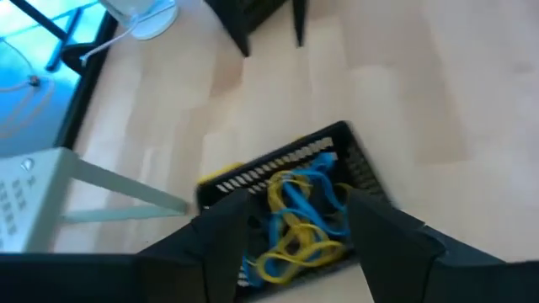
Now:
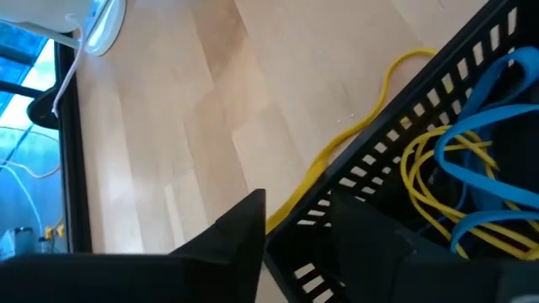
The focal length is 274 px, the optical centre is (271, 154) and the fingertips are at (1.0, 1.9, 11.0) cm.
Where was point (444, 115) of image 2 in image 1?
[298, 166]
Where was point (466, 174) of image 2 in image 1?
[293, 193]
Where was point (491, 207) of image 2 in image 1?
[297, 210]
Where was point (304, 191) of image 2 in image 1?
[225, 171]
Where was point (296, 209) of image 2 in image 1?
[217, 178]
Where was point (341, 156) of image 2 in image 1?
[248, 163]
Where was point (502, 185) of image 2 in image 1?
[303, 202]
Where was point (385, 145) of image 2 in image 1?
[269, 167]
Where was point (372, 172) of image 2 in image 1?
[261, 178]
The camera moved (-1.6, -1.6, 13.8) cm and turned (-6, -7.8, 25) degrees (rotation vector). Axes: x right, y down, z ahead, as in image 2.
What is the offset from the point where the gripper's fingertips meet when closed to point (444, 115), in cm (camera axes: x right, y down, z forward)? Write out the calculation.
In image 1: (298, 166)
Lens distortion: small
With the camera's turn undone = (298, 166) rotated by (6, 7.8, -25) degrees = (332, 117)
Shift in x = 332 - 444 = -112 px
Pixels from centre = 332 - 271 = 61 px
Depth = (focal length · move right - pixels from centre · move ahead) / shift = (274 · (-1.6) - 61 · 13.8) / (-112) = (-438.4 - 841.8) / (-112) = -1280.2 / (-112) = 11.4 cm
Right of the camera = (x - centre x) · depth / focal length = (444 - 271) · 11.4 / 274 = 7.2 cm
Down from the camera = (y - centre y) · depth / focal length = (115 - 154) · 11.4 / 274 = -1.6 cm
From the fingertips = (right, down, depth) - fingertips = (7.2, -1.6, 11.4) - (1.0, 1.9, 11.0) = (6.2, -3.5, 0.4) cm
Between the fingers? no
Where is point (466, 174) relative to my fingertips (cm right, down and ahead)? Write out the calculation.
In image 1: (293, 193)
Lens distortion: small
With the camera's turn undone = (293, 193) rotated by (6, 7.8, -25) degrees = (338, 144)
Shift in x = 338 - 466 = -128 px
Pixels from centre = 338 - 271 = 67 px
Depth = (focal length · move right - pixels from centre · move ahead) / shift = (274 · (-1.6) - 67 · 13.8) / (-128) = (-438.4 - 924.6) / (-128) = -1363 / (-128) = 10.6 cm
Right of the camera = (x - centre x) · depth / focal length = (466 - 271) · 10.6 / 274 = 7.5 cm
Down from the camera = (y - centre y) · depth / focal length = (174 - 154) · 10.6 / 274 = 0.8 cm
From the fingertips = (right, down, depth) - fingertips = (7.5, 0.8, 10.6) - (1.0, 1.9, 11.0) = (6.5, -1.1, -0.4) cm
Between the fingers? no
